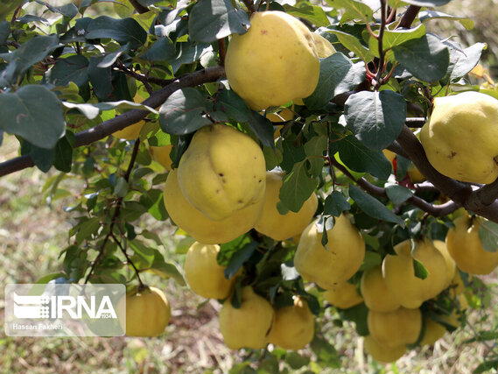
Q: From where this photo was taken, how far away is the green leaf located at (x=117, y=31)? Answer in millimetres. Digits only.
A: 891
